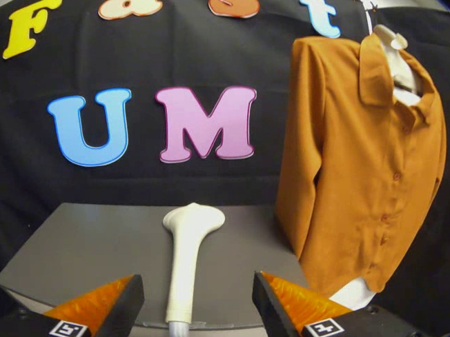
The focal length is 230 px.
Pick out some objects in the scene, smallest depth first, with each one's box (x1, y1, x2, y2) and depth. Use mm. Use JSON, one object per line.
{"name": "orange shirt", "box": [275, 34, 446, 297], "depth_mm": 286}
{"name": "white garment steamer head", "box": [162, 203, 225, 324], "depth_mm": 395}
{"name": "blue letter U", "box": [47, 88, 132, 167], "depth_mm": 652}
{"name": "purple letter M", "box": [155, 86, 256, 163], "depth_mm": 766}

